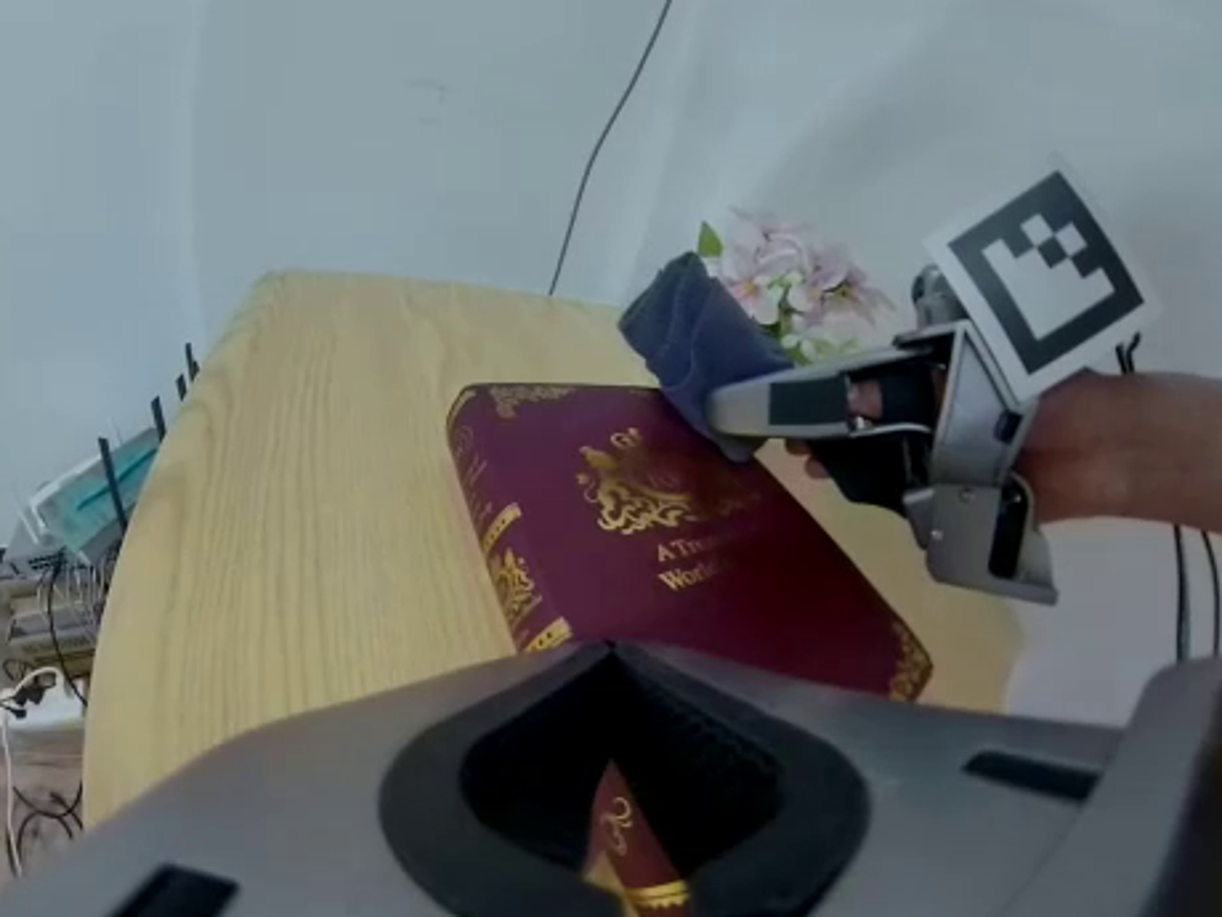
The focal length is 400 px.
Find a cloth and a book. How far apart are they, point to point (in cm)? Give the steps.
Cloth: at (694, 330), depth ≈ 19.1 cm
Book: at (660, 540), depth ≈ 15.5 cm
Gap across the image ≈ 9.7 cm
Depth gap = 19.1 − 15.5 = 3.6 cm
Distance = √(gap across the image² + depth gap²) = √(9.7² + 3.6²) = 10.3 cm
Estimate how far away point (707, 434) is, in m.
0.213
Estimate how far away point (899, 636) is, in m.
0.144
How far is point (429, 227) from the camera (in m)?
0.516
